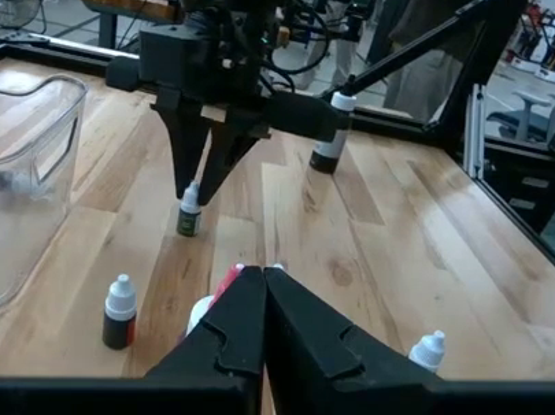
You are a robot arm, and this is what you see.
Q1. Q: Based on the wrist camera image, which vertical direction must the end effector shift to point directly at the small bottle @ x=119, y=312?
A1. Down, in its own frame.

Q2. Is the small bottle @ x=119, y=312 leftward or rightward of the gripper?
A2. That's left.

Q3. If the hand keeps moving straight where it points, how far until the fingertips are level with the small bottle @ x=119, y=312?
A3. 12.0 cm in the pointing direction.

